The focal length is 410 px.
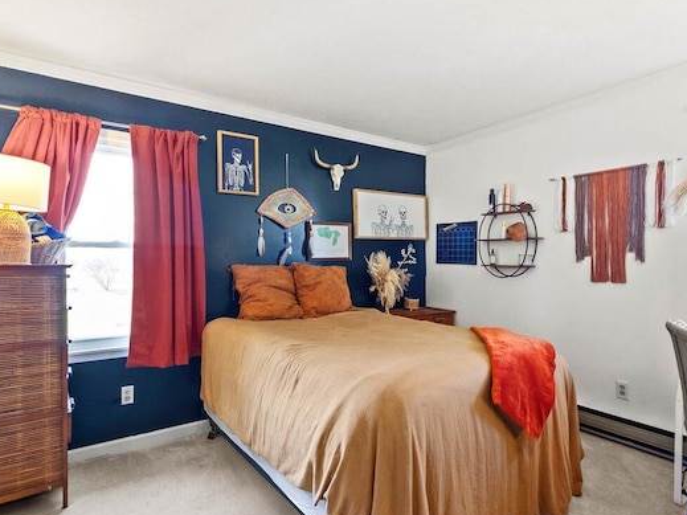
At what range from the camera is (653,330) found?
2673 millimetres

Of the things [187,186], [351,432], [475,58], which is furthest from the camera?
[187,186]

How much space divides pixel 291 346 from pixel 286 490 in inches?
25.9

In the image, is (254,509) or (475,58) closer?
(254,509)

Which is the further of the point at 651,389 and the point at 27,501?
the point at 651,389

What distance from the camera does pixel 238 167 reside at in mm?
3304

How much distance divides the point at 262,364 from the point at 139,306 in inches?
46.1

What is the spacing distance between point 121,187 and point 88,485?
6.11ft

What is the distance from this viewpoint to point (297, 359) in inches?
76.0

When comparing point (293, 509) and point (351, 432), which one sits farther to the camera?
point (293, 509)

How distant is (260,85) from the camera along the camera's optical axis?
9.60ft

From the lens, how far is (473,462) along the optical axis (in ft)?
5.29

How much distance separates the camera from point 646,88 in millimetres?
2719

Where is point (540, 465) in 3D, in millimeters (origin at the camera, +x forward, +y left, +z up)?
(1853, -916, -963)

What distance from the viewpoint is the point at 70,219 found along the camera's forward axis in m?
2.63

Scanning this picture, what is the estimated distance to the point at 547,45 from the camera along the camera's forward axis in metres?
2.31

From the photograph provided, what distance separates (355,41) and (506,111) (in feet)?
5.43

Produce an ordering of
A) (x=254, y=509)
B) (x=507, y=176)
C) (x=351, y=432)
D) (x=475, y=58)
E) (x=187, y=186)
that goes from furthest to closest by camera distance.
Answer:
(x=507, y=176), (x=187, y=186), (x=475, y=58), (x=254, y=509), (x=351, y=432)

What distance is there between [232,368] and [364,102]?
85.6 inches

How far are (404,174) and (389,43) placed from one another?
2138 mm

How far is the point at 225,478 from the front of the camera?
7.85 feet

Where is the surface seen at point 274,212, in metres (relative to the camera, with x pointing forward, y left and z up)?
(3.47, 0.57, 0.37)

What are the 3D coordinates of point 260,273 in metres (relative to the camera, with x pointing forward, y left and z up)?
(3.17, 0.63, -0.12)
